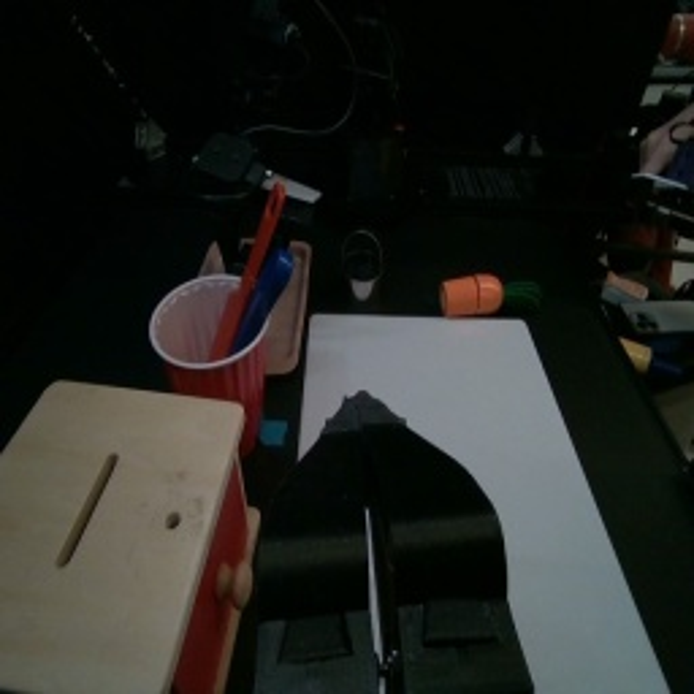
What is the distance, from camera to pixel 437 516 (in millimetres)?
80

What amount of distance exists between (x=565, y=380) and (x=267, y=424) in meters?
0.350

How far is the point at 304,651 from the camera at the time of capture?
72mm

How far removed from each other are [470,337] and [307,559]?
0.488 meters

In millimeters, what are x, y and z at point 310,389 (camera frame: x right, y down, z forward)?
(-44, 35, 477)

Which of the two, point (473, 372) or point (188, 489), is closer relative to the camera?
point (188, 489)

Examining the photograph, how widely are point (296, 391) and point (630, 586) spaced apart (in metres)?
0.340

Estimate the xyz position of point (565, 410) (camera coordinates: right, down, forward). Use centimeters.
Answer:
(24.2, 5.2, 46.6)

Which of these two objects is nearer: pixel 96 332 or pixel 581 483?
pixel 581 483

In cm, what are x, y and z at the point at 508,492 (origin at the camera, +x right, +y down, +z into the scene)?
(15.1, 10.2, 39.6)

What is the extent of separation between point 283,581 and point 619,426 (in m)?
0.490

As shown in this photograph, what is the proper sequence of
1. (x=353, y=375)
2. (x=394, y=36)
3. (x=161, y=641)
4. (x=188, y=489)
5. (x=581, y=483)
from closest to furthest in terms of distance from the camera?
(x=161, y=641)
(x=188, y=489)
(x=581, y=483)
(x=353, y=375)
(x=394, y=36)

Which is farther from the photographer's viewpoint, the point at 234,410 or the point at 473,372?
the point at 473,372

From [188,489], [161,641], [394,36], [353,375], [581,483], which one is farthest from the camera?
[394,36]

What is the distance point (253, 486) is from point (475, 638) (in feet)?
1.152

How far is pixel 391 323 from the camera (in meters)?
0.553

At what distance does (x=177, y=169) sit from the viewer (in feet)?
2.680

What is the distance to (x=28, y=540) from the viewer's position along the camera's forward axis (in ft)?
0.767

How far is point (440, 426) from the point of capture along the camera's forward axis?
0.445m

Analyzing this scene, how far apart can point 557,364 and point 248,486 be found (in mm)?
381

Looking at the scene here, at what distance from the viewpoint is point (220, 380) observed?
1.143ft

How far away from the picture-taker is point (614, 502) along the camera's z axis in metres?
0.393

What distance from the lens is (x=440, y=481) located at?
8.9cm
